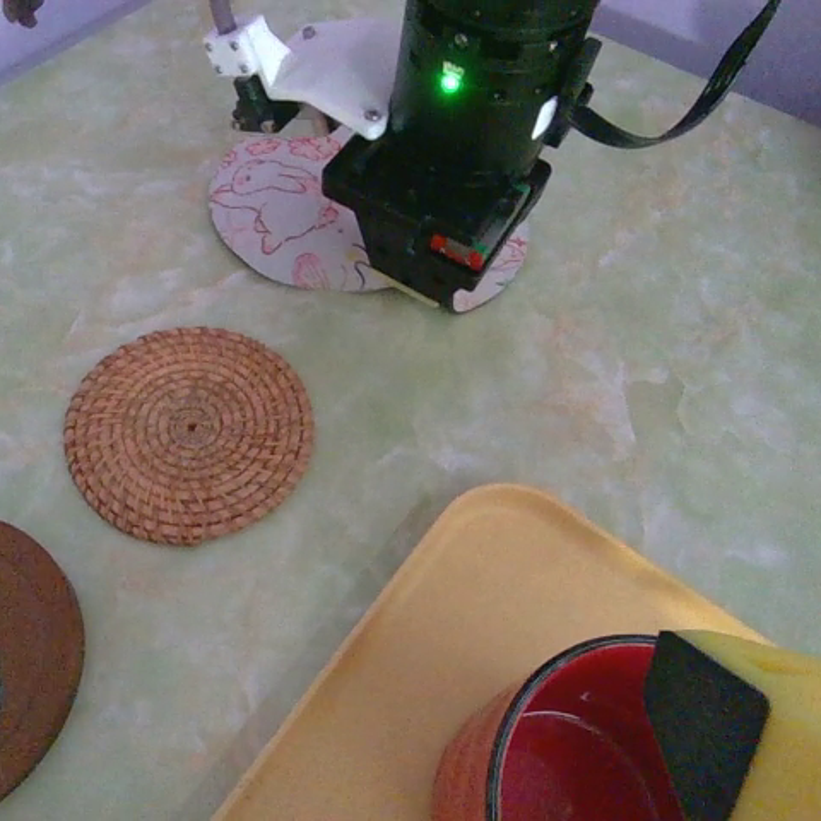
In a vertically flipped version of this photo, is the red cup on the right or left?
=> Right.
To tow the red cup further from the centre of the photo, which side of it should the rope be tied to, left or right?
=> Right.
